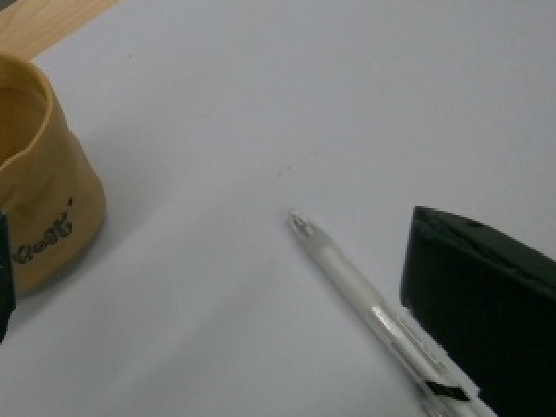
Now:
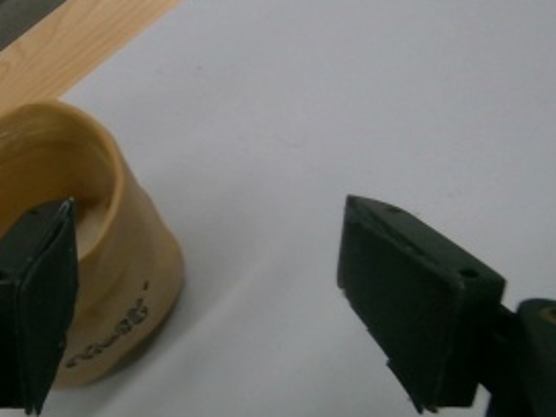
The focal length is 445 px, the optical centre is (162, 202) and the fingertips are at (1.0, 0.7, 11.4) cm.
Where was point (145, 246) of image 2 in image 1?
[70, 166]
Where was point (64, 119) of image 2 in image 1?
[12, 68]
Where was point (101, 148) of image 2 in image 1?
[40, 91]
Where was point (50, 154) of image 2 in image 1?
out of view
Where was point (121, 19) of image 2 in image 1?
[67, 18]
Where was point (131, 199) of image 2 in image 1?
[60, 127]
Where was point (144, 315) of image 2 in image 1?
[68, 231]
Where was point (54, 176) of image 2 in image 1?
out of view
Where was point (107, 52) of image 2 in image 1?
[53, 43]
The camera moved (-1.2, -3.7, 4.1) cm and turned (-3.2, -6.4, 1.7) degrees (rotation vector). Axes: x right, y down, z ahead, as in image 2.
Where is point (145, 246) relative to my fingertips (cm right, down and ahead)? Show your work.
Same point in image 1: (70, 166)
Lens distortion: small
Without the rotation = (70, 166) rotated by (3.2, 6.4, -1.7) degrees = (119, 144)
Disparity in y = 144 − 246 = -102 px
Pixels from centre = 144 − 202 = -58 px
Depth = (focal length × move down − pixels from centre × move ahead) / disparity = (445 × (-3.7) − (-58) × 4.1) / (-102) = (-1646.5 − (-237.8)) / (-102) = -1408.7 / (-102) = 13.8 cm
Right of the camera = (x − centre x) × depth / focal length = (145 − 162) × 13.8 / 445 = -0.5 cm
Down from the camera = (y − centre y) × depth / focal length = (246 − 202) × 13.8 / 445 = 1.4 cm
From the fingertips = (right, down, depth) − fingertips = (-0.5, 1.4, 13.8) − (1.0, 0.7, 11.4) = (-1.5, 0.7, 2.4) cm
Is that point where the fingertips would close? no
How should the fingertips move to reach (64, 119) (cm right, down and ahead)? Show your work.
Same point in image 1: (12, 68)
Lens distortion: small
Without the rotation = (12, 68) rotated by (3.2, 6.4, -1.7) degrees = (59, 49)
Disparity in y = 49 − 119 = -70 px
Pixels from centre = 49 − 202 = -153 px
Depth = (focal length × move down − pixels from centre × move ahead) / disparity = (445 × (-3.7) − (-153) × 4.1) / (-70) = (-1646.5 − (-627.3)) / (-70) = -1019.2 / (-70) = 14.6 cm
Right of the camera = (x − centre x) × depth / focal length = (64 − 162) × 14.6 / 445 = -3.2 cm
Down from the camera = (y − centre y) × depth / focal length = (119 − 202) × 14.6 / 445 = -2.7 cm
From the fingertips = (right, down, depth) − fingertips = (-3.2, -2.7, 14.6) − (1.0, 0.7, 11.4) = (-4.2, -3.4, 3.2) cm
Is that point where the fingertips would close? no
